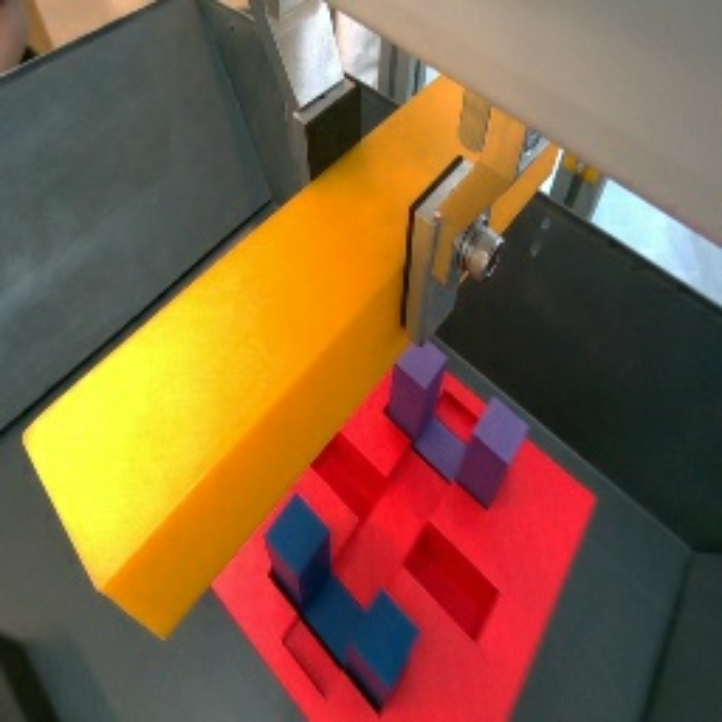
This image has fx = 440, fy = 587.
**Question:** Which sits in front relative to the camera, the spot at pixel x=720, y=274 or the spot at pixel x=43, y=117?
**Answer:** The spot at pixel x=720, y=274.

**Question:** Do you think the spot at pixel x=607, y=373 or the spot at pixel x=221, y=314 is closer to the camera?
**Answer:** The spot at pixel x=221, y=314.

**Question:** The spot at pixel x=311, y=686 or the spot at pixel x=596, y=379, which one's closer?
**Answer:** The spot at pixel x=311, y=686.

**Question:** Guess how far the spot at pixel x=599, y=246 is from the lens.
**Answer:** 33.9 centimeters.

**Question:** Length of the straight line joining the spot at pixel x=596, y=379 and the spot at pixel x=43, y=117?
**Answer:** 57.0 centimeters.

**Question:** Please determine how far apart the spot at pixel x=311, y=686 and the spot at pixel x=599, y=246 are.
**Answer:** 31.8 centimeters.

